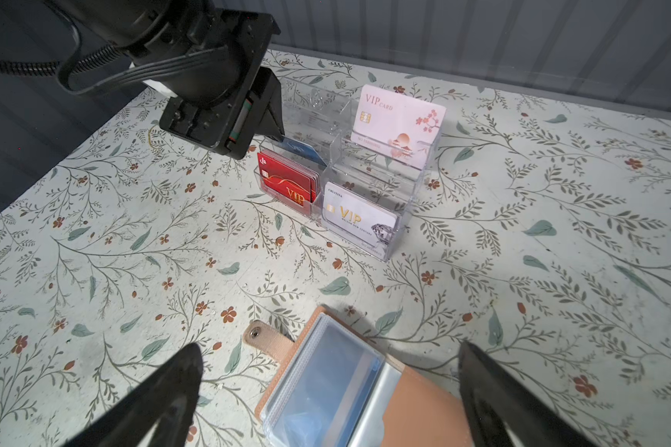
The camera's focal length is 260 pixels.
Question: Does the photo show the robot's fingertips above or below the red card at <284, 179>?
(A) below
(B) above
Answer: (A) below

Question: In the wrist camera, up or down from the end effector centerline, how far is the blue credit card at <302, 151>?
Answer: 0.7 centimetres up.

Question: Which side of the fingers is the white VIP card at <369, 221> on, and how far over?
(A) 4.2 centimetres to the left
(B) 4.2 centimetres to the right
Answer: (B) 4.2 centimetres to the right

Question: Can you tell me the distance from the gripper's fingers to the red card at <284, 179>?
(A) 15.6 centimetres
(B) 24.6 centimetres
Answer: (B) 24.6 centimetres

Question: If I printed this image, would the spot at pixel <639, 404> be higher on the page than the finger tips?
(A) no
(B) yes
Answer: (A) no

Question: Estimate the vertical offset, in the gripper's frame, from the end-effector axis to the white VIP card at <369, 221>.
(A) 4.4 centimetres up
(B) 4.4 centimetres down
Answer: (B) 4.4 centimetres down

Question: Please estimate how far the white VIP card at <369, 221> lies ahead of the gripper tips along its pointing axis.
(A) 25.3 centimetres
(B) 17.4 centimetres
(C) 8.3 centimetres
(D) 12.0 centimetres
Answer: (B) 17.4 centimetres

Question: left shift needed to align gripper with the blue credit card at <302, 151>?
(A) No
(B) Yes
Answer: (B) Yes

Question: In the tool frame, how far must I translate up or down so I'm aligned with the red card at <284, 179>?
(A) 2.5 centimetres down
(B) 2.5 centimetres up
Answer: (A) 2.5 centimetres down

